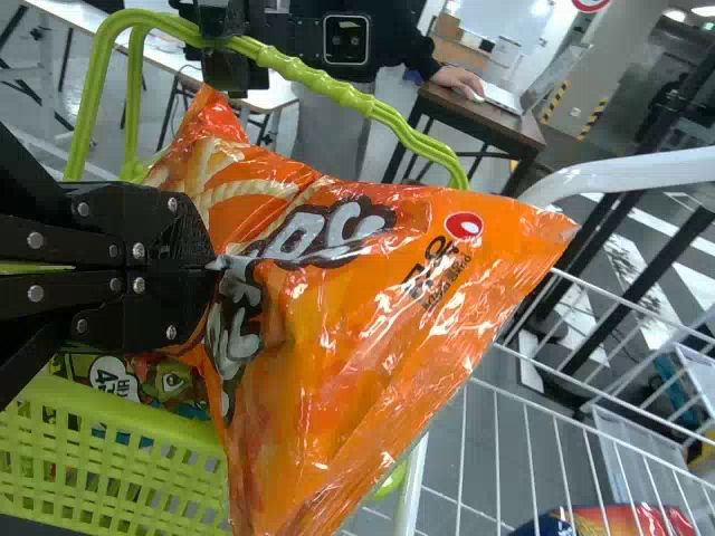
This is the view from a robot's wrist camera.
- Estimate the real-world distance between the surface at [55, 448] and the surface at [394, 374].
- The distance is about 20.8 cm.
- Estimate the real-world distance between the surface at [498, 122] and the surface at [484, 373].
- The distance is about 111.4 cm.
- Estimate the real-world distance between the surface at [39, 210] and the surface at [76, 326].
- The distance is about 3.1 cm.
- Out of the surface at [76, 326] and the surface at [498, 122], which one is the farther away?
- The surface at [498, 122] is more distant.
